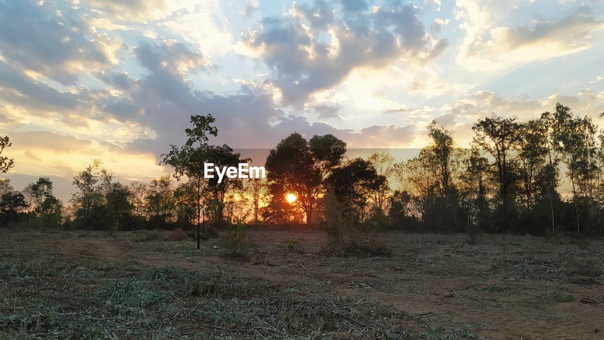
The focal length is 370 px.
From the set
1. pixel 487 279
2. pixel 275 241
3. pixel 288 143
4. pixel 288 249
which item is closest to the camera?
pixel 487 279

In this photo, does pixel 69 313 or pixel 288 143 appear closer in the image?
pixel 69 313

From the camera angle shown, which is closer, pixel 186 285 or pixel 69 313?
pixel 69 313

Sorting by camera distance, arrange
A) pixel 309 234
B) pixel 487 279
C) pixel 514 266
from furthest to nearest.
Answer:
pixel 309 234 → pixel 514 266 → pixel 487 279

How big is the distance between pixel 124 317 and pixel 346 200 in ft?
93.8

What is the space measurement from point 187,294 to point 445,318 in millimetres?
4171

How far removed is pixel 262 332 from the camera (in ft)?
14.8

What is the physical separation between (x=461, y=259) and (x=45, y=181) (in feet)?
147

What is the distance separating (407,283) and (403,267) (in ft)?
8.41

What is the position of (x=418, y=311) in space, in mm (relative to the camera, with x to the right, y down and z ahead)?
(1914, 2342, 6166)

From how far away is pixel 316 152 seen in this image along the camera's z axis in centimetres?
4005

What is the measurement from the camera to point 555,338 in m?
4.80

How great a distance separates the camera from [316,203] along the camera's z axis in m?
40.8

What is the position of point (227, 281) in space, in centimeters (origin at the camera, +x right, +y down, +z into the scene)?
(-145, 218, 728)

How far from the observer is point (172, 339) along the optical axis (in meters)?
4.03

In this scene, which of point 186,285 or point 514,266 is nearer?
point 186,285

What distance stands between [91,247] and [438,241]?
18374 mm

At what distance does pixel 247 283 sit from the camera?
23.6 ft

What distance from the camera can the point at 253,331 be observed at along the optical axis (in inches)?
179

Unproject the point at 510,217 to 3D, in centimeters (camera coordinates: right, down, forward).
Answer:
(1722, 391, 3091)

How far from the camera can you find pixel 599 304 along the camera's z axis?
22.1ft

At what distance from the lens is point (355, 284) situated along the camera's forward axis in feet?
28.2

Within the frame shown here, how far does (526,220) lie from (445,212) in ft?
24.4
